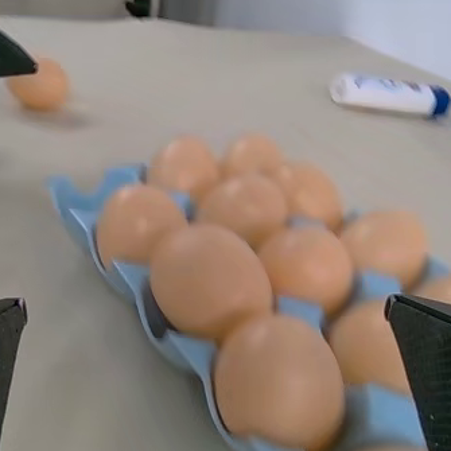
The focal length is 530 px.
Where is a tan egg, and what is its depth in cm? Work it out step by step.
Location: (278, 381)
Edges: (214, 364), (344, 395)
Span in the image = √((344 - 214)² + (395 - 364)²) = 134 px
Actual span ≈ 4.3 cm
Distance = focal length · actual span / span in the image = 530 · 4.3 / 134 = 17.0 cm
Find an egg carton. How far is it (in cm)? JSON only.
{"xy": [383, 418], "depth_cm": 17.0}
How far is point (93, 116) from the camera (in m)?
0.444
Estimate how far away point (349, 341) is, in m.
0.195
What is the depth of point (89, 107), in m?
0.461
